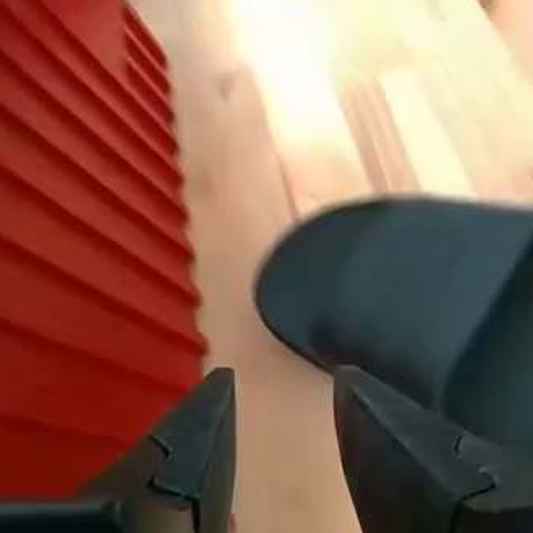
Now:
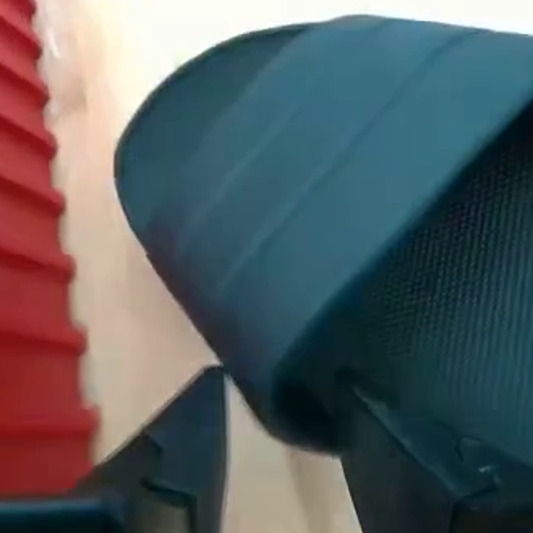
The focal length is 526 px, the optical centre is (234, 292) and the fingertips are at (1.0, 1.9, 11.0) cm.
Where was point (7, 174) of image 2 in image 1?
[162, 271]
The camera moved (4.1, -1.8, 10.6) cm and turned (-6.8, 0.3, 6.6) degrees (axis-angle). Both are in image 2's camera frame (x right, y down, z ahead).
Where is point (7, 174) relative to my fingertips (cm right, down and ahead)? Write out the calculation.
Match in image 1: (162, 271)
Lens distortion: small
Without the rotation = (162, 271) rotated by (6.8, -0.3, -6.6) degrees = (153, 217)
Parallax in x = 153 - 7 = 146 px
Pixels from centre = 153 - 234 = -81 px
Depth = (focal length · move right - pixels from centre · move ahead) / parallax = (526 · 4.1 - (-81) · 10.6) / 146 = (2156.6 - (-858.6)) / 146 = 3015.2 / 146 = 20.7 cm
Right of the camera = (x - centre x) · depth / focal length = (7 - 234) · 20.7 / 526 = -8.9 cm
Down from the camera = (y - centre y) · depth / focal length = (174 - 292) · 20.7 / 526 = -4.6 cm
Offset = (right, down, depth) - fingertips = (-8.9, -4.6, 20.7) - (1.0, 1.9, 11.0) = (-9.9, -6.5, 9.7) cm
Would the fingertips close on that exact spot? no
